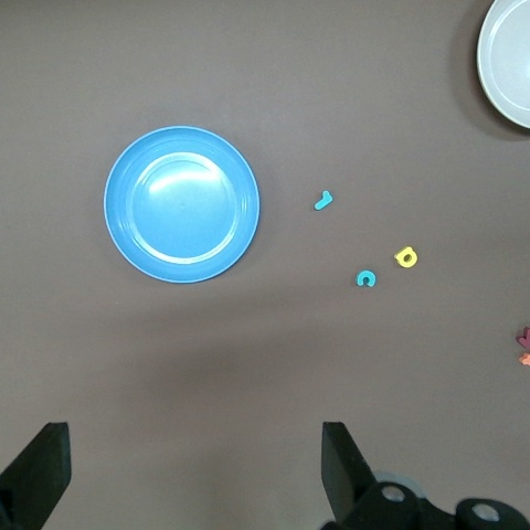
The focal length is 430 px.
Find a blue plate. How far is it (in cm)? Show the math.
Position in the image: (180, 198)
Edge pixels: (126, 149), (236, 259)
Span in the image = sqrt((236 - 126)^2 + (259 - 149)^2) = 156 px
Real span ≈ 19.8 cm
Distance = focal length * real span / span in the image = 430 * 19.8 / 156 = 54.6 cm
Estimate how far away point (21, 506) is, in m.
0.116
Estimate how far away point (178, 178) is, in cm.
55.6
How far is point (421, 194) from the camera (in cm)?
56.7
